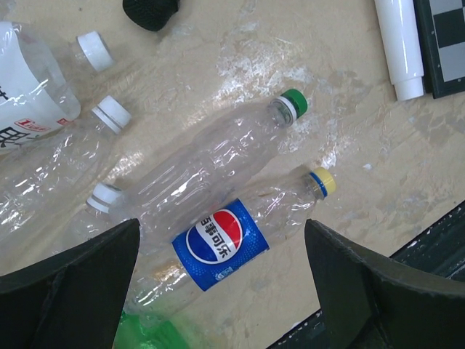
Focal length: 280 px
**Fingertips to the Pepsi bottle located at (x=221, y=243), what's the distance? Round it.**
Roughly 12 cm.

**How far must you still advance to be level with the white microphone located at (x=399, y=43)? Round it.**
About 22 cm along the axis.

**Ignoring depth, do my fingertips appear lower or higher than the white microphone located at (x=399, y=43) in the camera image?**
In the camera image, the fingertips appear lower than the white microphone located at (x=399, y=43).

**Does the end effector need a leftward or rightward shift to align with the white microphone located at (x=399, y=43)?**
For the white microphone located at (x=399, y=43), it's right.

